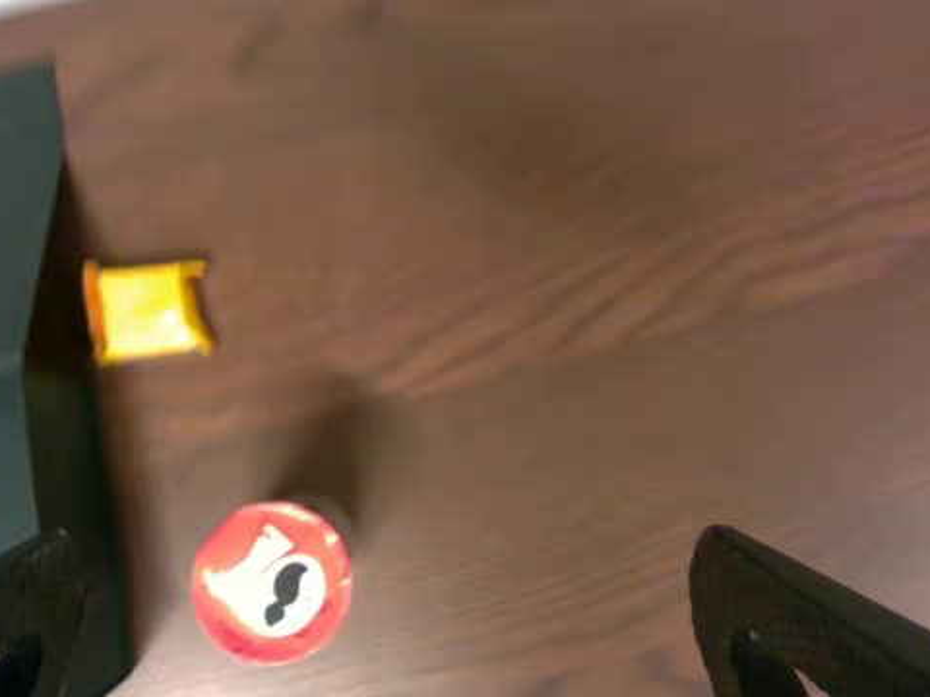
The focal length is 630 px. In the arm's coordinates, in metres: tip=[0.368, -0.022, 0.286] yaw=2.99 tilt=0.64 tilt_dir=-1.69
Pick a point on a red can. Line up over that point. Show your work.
Red can: at (272, 568)
Where the gripper would land: (391, 505)
Gap right in the image ≈ -0.053 m
Gap up in the image ≈ -0.024 m
Image right, in the arm's axes = (cos(yaw), sin(yaw)) = (cos(2.99), sin(2.99)) = (-0.989, 0.151)
Image up, in the arm's axes = (-sin(yaw), cos(yaw)) = (-0.151, -0.989)
Move = gap right * image right + gap up * image up = -0.053 * (-0.989, 0.151) + (-0.024) * (-0.151, -0.989) = (0.056, 0.016) m
Goal = tip + move = (0.368, -0.022) + (0.056, 0.016) = (0.424, -0.006) m
Distance to move = sqrt(0.056^2 + 0.016^2) = 0.058 m
Already lined up (within 0.02 m)? 0.058 >= 0.02, so no
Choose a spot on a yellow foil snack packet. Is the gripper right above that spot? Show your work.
Yellow foil snack packet: at (142, 306)
Where the gripper would land: (391, 505)
Gap right in the image ≈ -0.151 m
Gap up in the image ≈ 0.117 m
Image right, in the arm's axes = (cos(yaw), sin(yaw)) = (cos(2.99), sin(2.99)) = (-0.989, 0.151)
Image up, in the arm's axes = (-sin(yaw), cos(yaw)) = (-0.151, -0.989)
Move = gap right * image right + gap up * image up = -0.151 * (-0.989, 0.151) + 0.117 * (-0.151, -0.989) = (0.132, -0.139) m
Goal = tip + move = (0.368, -0.022) + (0.132, -0.139) = (0.500, -0.161) m
Distance to move = sqrt(0.132^2 + (-0.139)^2) = 0.192 m
Lined up (within 0.02 m)? 0.192 >= 0.02, so no
